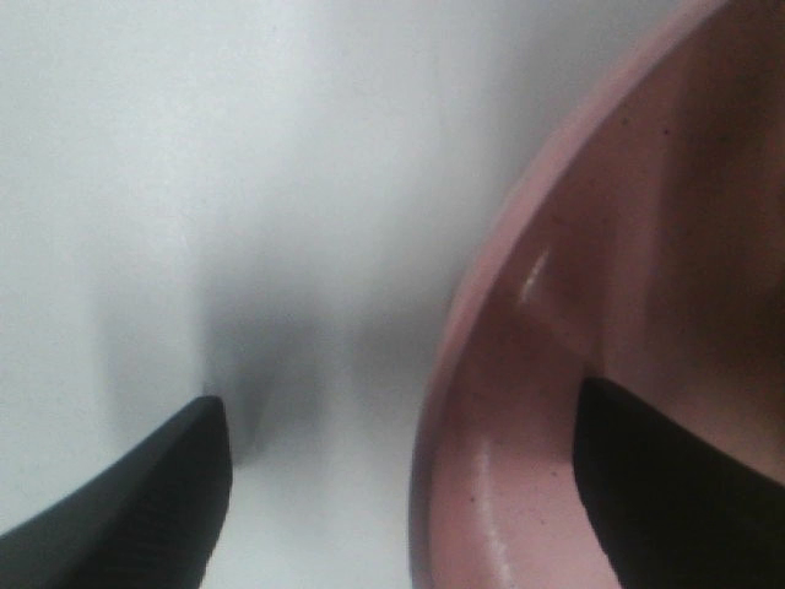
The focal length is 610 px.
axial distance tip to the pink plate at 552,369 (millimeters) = 8
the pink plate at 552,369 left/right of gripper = right
